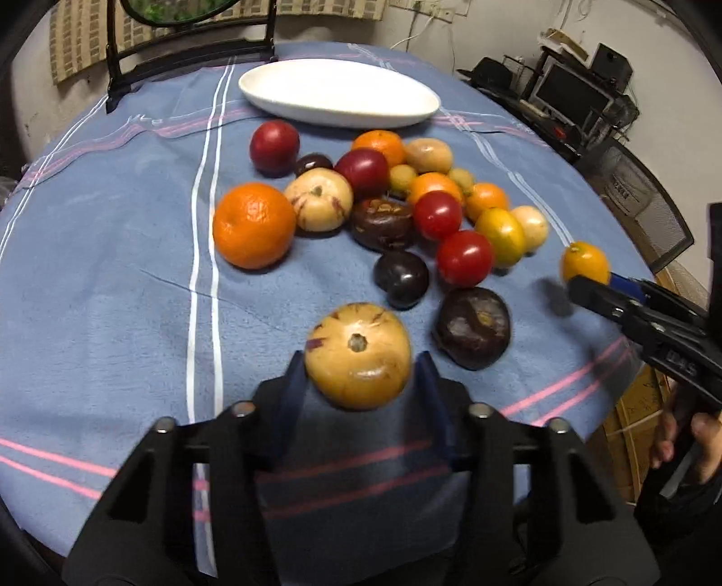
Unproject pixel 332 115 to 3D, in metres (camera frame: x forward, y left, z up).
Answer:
(0.216, 0.025, 0.155)

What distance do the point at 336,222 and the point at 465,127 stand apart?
283mm

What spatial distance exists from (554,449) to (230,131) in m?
0.33

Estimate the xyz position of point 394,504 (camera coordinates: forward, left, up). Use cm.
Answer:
(8.4, -1.3, -8.6)

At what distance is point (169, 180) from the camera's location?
0.17m

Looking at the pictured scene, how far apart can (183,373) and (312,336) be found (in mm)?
66

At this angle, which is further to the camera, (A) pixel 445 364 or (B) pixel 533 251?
(B) pixel 533 251

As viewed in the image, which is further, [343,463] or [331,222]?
[331,222]

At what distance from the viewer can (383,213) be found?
0.525 feet

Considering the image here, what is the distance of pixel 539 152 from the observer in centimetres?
33.4

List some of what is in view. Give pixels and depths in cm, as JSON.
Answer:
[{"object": "white oval plate", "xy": [338, 91], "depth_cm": 31.2}, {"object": "tan round fruit", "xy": [358, 355], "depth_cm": 10.4}]

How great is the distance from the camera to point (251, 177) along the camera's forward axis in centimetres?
19.2

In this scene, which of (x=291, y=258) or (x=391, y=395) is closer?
(x=391, y=395)

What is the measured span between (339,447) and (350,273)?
92 mm

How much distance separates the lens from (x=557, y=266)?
197mm

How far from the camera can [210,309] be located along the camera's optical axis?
12.8 cm

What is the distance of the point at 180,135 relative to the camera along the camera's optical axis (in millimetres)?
218

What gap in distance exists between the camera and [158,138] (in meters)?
0.20
